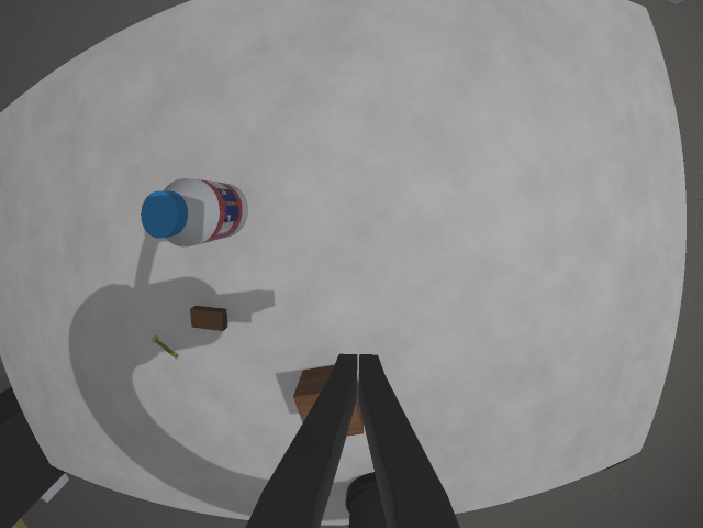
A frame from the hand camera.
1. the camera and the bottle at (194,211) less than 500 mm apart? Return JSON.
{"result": true}
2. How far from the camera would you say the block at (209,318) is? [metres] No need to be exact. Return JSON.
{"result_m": 0.29}
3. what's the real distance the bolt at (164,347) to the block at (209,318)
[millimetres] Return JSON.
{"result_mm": 77}
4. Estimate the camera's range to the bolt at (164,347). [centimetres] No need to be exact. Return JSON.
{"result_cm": 30}
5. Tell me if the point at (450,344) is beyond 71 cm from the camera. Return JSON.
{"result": false}
